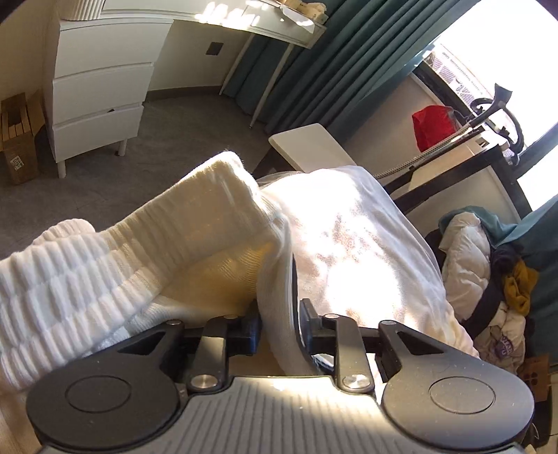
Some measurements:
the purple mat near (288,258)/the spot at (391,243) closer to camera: Not in frame
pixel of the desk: (279,24)
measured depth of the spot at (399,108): 111 cm
